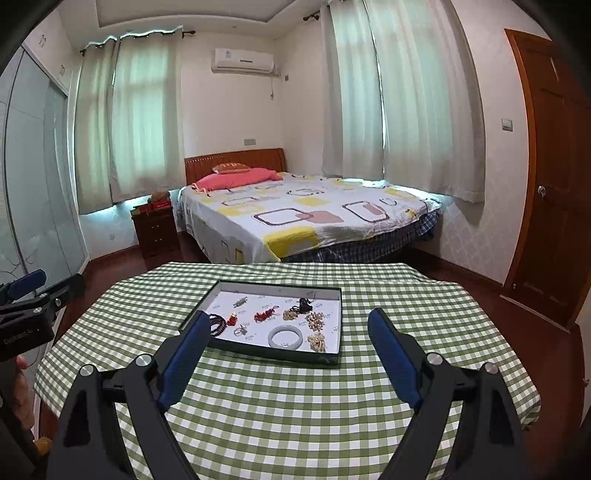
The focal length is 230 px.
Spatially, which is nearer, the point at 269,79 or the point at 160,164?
the point at 160,164

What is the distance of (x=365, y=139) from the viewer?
1747mm

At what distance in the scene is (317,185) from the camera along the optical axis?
1906mm

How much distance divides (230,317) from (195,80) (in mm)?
2913

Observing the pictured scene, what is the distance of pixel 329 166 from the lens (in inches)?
88.66

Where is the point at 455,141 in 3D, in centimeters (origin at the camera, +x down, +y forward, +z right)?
(-77.9, 110.1, 116.2)

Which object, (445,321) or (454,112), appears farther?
(454,112)

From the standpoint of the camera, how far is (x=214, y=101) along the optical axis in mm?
2266

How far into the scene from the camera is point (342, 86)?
1673mm

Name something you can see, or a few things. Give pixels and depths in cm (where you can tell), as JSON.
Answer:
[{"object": "red tassel charm", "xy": [264, 315], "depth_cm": 50.5}, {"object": "pale jade bangle", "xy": [285, 336]}, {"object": "dark bead bracelet", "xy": [218, 324]}, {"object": "shallow dark-edged tray", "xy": [258, 350], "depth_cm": 38.7}, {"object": "wooden door", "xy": [554, 184]}]

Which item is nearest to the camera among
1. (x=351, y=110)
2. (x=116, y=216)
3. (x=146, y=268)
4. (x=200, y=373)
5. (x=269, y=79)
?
(x=200, y=373)

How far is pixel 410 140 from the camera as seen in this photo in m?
1.408

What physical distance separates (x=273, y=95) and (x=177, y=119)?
1416mm

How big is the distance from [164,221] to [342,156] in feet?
6.312

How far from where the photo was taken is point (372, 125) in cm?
164.5

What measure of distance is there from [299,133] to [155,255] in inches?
89.22

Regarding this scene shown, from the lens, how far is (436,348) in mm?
361

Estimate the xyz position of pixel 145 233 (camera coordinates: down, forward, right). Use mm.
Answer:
(-208, 2015, -1474)
